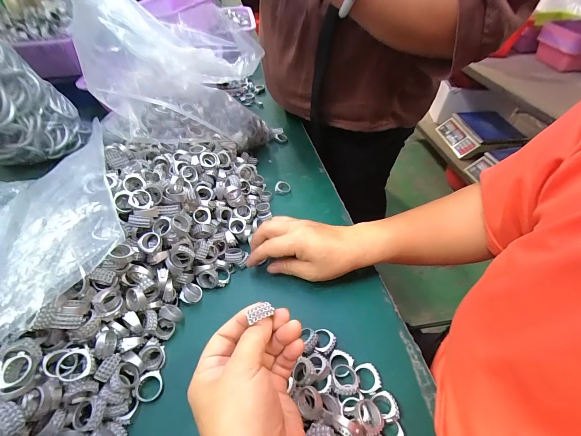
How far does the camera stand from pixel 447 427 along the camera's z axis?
0.217m

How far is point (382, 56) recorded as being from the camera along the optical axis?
41.8cm

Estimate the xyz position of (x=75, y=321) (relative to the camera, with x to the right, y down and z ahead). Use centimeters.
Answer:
(-18.3, 8.8, 23.9)

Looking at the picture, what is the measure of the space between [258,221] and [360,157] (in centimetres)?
33.3

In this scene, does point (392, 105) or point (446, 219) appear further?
point (392, 105)

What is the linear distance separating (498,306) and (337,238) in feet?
0.512

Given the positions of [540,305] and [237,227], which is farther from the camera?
[237,227]

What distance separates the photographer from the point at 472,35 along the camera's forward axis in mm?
320

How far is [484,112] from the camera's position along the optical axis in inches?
50.40

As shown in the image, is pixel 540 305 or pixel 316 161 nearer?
pixel 540 305

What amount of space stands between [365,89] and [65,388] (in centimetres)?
52.3

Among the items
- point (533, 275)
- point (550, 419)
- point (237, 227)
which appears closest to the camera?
point (550, 419)

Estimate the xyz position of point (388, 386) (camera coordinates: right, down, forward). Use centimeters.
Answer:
(9.1, 15.8, 26.2)

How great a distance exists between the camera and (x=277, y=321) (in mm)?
227

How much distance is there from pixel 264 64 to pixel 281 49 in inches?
1.82

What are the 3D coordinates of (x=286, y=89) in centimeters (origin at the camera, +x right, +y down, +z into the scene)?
(-0.8, -24.0, 52.5)

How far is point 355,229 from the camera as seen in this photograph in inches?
12.83

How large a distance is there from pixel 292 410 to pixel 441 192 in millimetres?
1481

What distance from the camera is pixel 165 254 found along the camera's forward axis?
1.006ft

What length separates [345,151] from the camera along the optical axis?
58.1cm

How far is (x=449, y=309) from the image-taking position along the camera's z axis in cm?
101.0

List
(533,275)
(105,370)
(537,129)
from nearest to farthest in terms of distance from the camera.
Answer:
1. (533,275)
2. (105,370)
3. (537,129)

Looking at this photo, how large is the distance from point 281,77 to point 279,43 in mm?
53
